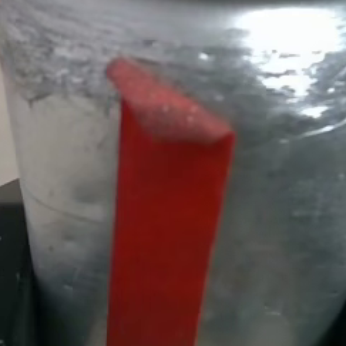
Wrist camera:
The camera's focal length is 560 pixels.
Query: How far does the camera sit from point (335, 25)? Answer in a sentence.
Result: Relative to the camera, point (335, 25) sits at a depth of 5.6 cm.
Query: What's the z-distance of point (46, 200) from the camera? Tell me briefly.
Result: Measured from the camera, point (46, 200) is 5.9 cm away.
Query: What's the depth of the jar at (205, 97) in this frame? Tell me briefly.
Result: The scene depth at the jar at (205, 97) is 5.3 cm.
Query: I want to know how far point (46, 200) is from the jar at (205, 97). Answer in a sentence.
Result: distance from point (46, 200) to the jar at (205, 97) is roughly 2.0 cm
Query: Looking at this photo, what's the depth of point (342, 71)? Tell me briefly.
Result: Point (342, 71) appears at a camera distance of 5.6 cm.
